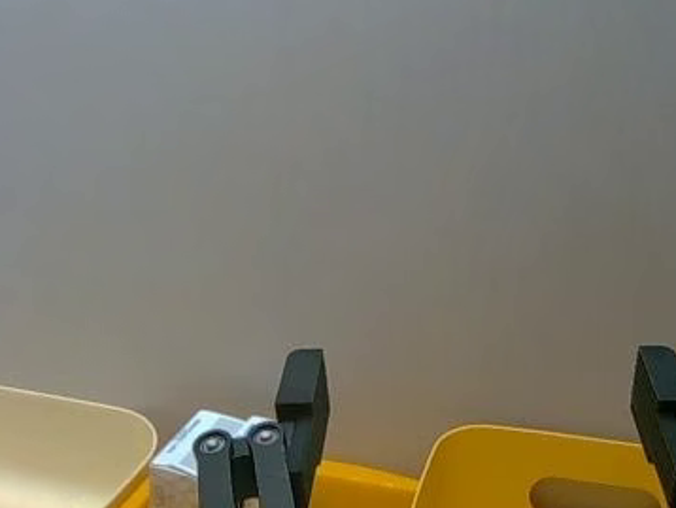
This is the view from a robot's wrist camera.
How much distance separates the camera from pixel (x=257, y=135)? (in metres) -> Depth: 0.447 metres.
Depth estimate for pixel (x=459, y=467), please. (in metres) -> It's roughly 0.455 metres from the lens.
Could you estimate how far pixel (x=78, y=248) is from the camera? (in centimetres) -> It's about 51.4 centimetres away.
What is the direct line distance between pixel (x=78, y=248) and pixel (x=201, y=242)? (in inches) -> It comes to 3.5 inches.
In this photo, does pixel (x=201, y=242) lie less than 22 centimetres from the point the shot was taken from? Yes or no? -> No
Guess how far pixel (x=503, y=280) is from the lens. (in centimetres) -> Somewhere near 42.8 centimetres.
